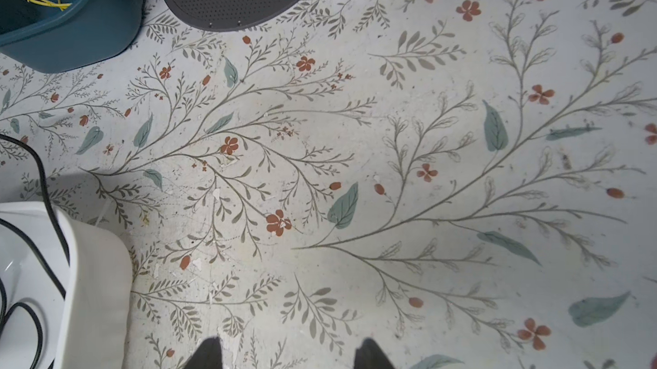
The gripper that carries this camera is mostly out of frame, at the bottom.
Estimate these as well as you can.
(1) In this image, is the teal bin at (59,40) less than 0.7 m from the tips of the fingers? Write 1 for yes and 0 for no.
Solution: 1
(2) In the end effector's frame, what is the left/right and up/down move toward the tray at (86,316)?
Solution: left by 0.116 m and down by 0.057 m
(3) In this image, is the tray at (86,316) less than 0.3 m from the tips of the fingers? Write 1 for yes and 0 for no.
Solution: 1
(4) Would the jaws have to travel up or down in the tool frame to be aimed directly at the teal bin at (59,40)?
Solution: up
